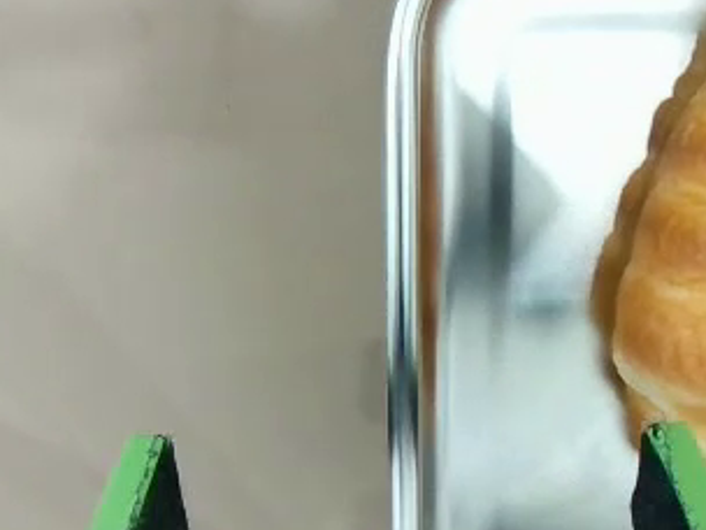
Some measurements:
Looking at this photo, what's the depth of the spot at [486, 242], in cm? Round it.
About 18 cm.
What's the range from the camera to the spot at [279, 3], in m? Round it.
About 0.16 m.
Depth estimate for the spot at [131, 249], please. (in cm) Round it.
About 18 cm.
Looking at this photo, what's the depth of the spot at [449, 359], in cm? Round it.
About 18 cm.
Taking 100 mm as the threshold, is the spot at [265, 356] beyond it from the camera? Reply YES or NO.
YES.
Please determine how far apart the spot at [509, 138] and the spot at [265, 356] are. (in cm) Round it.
About 7 cm.
